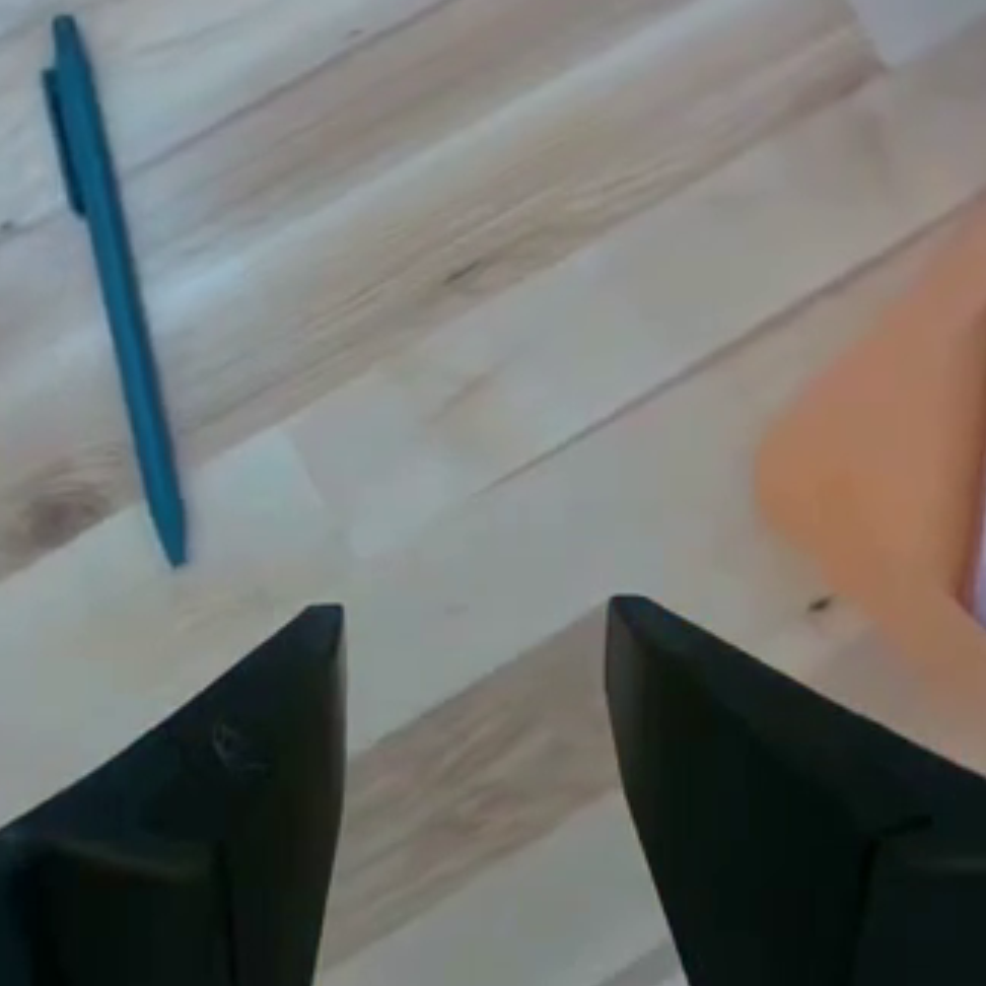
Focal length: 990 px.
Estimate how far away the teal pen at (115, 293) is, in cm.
25.9
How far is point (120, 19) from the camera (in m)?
0.261
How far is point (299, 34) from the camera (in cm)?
26.5
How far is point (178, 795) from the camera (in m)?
0.064
